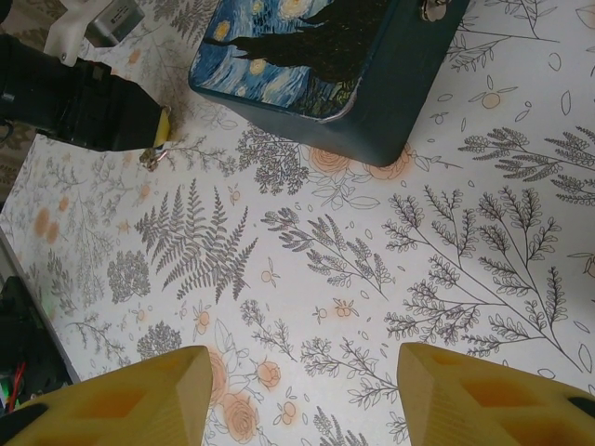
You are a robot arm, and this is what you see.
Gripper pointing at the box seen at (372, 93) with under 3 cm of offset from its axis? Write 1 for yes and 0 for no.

0

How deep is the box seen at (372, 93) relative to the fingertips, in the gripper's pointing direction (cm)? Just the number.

11.2

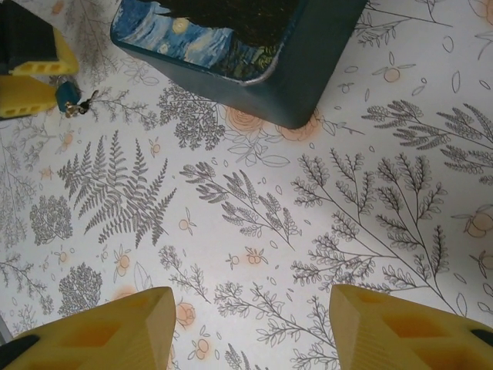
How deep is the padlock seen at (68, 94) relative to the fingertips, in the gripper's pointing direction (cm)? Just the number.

24.0

